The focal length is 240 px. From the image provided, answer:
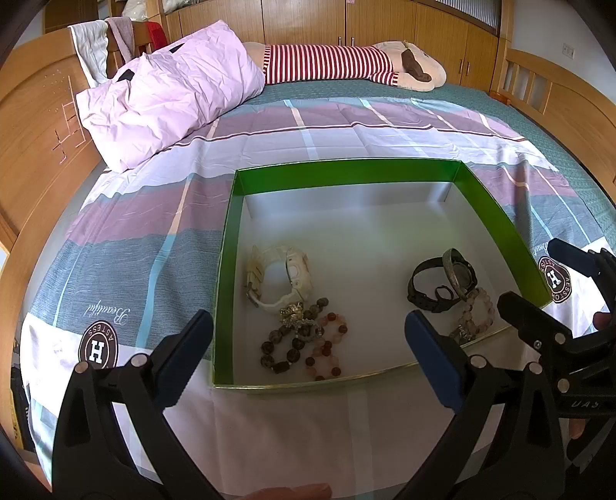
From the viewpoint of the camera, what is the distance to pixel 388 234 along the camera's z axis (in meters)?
0.264

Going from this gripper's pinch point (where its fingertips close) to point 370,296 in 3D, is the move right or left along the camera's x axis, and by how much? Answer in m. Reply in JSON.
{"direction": "right", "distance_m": 0.060}

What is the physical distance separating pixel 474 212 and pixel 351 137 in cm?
28.0

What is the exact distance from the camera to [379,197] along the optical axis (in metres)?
0.279

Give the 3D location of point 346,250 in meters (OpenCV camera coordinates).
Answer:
(0.042, 0.006, 0.252)

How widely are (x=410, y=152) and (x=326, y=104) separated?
0.292 m

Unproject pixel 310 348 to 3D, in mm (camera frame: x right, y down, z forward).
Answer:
(2, 87, 186)

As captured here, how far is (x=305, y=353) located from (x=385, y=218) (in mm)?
185

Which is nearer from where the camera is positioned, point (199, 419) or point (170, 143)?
point (199, 419)

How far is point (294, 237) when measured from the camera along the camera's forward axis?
26.6 centimetres

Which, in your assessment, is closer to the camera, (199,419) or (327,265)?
(199,419)

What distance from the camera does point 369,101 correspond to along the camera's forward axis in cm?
54.8

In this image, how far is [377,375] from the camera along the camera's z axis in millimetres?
119

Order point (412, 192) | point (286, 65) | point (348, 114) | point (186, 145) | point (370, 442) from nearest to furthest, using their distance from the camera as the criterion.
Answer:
point (370, 442)
point (412, 192)
point (186, 145)
point (348, 114)
point (286, 65)

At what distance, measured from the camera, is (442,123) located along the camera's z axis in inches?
19.62

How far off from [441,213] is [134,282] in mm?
407

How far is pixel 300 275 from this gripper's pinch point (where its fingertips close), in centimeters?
6.3

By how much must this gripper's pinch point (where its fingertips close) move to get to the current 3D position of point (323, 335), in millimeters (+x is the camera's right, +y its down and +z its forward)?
(14, 43, 63)

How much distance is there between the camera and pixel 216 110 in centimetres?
50.3

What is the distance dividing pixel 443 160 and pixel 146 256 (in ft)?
1.285

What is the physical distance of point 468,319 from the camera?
179 millimetres

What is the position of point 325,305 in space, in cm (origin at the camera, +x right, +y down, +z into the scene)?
(1.6, 5.4, 20.7)

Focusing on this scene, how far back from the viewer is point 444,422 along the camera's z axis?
0.134 meters

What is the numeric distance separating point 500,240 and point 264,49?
0.956 metres

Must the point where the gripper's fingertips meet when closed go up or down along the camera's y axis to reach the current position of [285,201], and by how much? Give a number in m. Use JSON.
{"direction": "up", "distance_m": 0.085}

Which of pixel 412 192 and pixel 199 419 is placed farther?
pixel 412 192

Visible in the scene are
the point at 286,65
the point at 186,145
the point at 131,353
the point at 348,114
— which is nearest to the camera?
the point at 131,353
